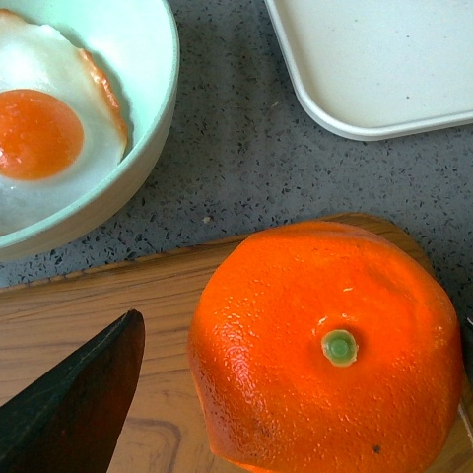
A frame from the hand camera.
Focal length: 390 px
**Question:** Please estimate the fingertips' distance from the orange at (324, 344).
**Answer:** 17 millimetres

